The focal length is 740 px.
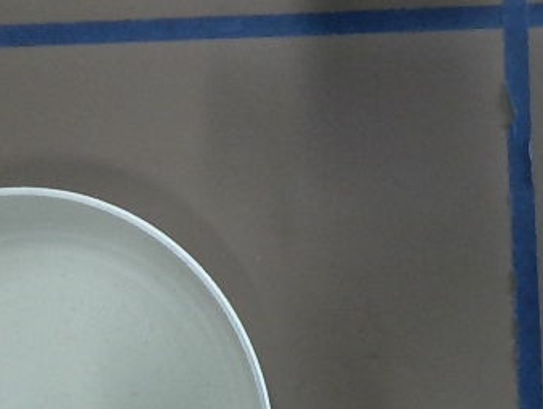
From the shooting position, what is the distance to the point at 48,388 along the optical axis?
1.091 feet

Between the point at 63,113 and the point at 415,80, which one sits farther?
the point at 63,113

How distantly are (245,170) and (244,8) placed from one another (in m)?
0.07

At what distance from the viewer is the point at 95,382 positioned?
0.33 metres

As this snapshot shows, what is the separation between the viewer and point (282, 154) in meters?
0.32

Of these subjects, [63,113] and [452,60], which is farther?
[63,113]

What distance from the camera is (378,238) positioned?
308mm

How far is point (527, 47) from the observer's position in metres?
0.30

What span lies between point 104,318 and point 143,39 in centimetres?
12.0

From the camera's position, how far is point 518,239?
297mm

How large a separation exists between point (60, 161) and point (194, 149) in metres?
0.06

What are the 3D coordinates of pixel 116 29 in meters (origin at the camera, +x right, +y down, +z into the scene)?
(-0.067, -0.076, 0.328)

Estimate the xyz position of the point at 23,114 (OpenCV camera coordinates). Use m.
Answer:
(-0.108, -0.040, 0.336)

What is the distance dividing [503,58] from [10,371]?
0.25 meters

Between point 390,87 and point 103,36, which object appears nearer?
point 390,87

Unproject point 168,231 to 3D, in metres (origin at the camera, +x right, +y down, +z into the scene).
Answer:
(-0.043, 0.011, 0.326)

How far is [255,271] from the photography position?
31.8cm

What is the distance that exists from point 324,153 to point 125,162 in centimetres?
8.6

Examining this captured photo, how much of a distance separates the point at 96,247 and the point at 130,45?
88mm

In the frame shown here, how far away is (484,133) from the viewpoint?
29.9 centimetres

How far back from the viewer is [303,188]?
0.31 metres
